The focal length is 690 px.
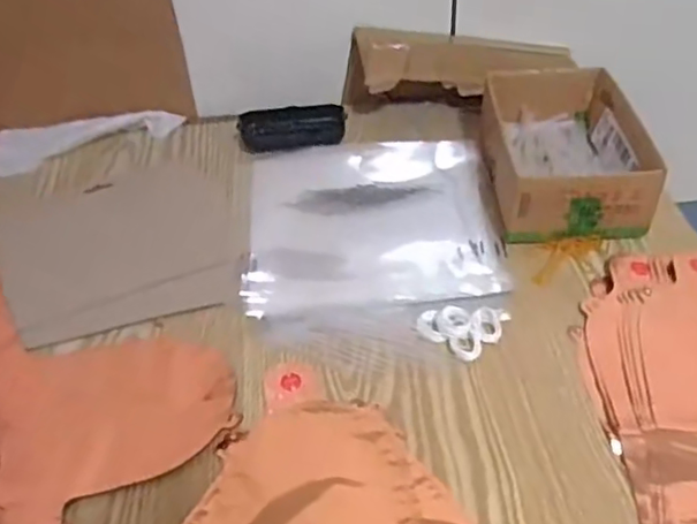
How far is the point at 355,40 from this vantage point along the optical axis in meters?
0.733

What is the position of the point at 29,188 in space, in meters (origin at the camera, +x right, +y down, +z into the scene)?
(-0.324, -0.075, 0.709)

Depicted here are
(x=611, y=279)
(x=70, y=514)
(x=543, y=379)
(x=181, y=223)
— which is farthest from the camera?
(x=181, y=223)

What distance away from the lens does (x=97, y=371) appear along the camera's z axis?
0.524m

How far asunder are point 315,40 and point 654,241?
0.435m

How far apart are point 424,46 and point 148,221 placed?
1.124 feet

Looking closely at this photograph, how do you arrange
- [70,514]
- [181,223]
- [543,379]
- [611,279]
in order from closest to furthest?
1. [70,514]
2. [543,379]
3. [611,279]
4. [181,223]

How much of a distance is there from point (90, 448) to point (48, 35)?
467 mm

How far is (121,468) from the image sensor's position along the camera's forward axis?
1.517 ft

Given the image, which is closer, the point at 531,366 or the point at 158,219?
the point at 531,366

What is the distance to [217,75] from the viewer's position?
0.779 meters

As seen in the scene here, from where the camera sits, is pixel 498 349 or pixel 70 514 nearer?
pixel 70 514

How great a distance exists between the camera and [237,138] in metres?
0.739

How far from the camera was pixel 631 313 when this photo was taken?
1.733ft

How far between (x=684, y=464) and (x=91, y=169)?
0.607 metres

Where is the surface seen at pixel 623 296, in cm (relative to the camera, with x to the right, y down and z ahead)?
(22.1, 2.8, 54.3)

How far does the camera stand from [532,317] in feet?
1.757

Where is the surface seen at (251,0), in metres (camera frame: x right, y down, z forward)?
(-0.105, -0.286, 0.747)

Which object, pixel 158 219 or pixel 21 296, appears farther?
pixel 158 219

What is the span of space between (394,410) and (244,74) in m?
0.468

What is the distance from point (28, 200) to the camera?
2.289 feet

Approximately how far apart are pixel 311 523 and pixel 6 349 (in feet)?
0.936

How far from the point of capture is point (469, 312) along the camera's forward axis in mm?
534
